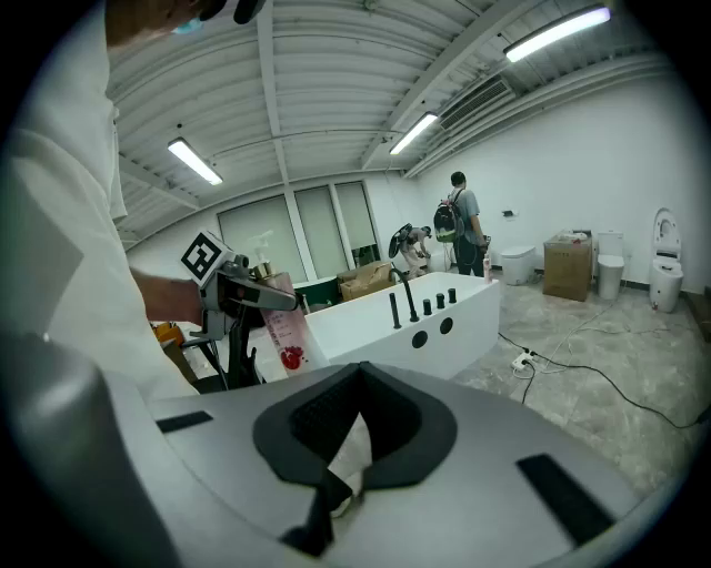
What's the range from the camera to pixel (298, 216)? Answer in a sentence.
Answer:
It's about 3.40 meters away.
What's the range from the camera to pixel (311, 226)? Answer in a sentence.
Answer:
It's about 3.64 meters away.
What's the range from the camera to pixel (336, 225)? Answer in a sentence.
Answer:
It's about 3.78 meters away.
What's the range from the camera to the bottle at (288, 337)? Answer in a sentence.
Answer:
It's about 0.24 meters away.
